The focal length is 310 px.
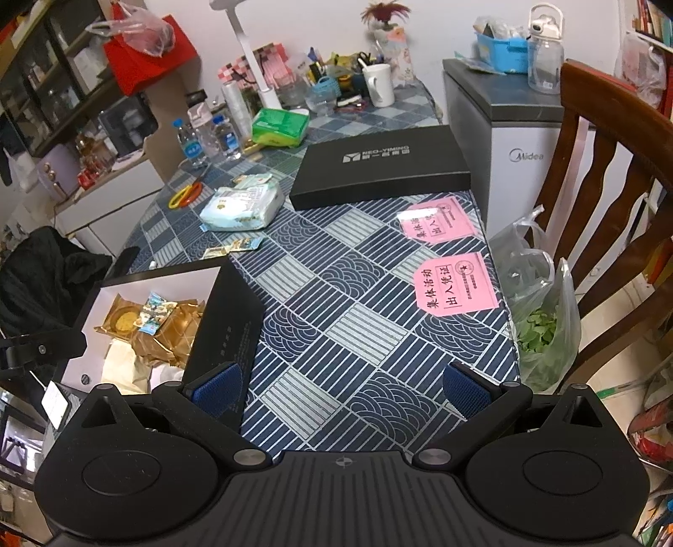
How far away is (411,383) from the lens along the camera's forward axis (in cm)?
33.3

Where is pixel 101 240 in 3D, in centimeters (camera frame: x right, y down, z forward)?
(-124.7, -25.6, 126.1)

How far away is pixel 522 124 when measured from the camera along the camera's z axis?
59.0 cm

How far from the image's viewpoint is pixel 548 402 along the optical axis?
0.075m

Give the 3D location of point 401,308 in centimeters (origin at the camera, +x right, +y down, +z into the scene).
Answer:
(7.4, 2.3, 39.5)

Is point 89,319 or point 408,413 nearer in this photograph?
point 408,413

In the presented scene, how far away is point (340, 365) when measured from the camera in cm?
36.8

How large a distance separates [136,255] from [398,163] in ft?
2.129

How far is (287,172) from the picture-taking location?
2.268 ft

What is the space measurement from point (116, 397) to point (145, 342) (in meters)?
0.363

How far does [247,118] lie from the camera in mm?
821

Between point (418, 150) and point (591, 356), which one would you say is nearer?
point (591, 356)

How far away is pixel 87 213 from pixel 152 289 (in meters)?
1.228

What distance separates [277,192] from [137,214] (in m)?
0.955

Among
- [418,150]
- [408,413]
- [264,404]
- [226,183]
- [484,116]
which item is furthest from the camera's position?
[226,183]

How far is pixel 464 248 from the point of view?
42.7 centimetres

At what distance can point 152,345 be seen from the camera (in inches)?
14.23

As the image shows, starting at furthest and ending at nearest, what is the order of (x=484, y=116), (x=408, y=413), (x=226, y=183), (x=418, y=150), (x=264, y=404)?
(x=226, y=183)
(x=484, y=116)
(x=418, y=150)
(x=264, y=404)
(x=408, y=413)

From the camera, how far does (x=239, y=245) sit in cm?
54.9

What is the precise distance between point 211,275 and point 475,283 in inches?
13.60

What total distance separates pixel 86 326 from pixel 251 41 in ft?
3.697

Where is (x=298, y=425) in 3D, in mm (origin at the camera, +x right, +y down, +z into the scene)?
(-51, 154, 333)
